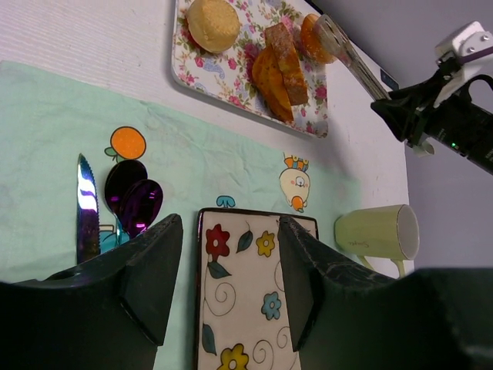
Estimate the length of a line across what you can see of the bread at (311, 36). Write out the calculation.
True size: about 7.8 cm
Endpoints: (304, 18), (322, 63)
Size in the image = sqrt((322 - 304)^2 + (63 - 18)^2) = 48 px
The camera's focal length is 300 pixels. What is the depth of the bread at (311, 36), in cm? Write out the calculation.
Distance = focal length * true size / size in the image = 300 * 7.8 / 48 = 48.8 cm
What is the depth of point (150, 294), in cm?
9.7
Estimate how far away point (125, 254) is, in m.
0.092
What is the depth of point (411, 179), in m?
0.815
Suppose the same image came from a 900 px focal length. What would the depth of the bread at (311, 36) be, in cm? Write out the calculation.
Distance = focal length * true size / size in the image = 900 * 7.8 / 48 = 146.2 cm
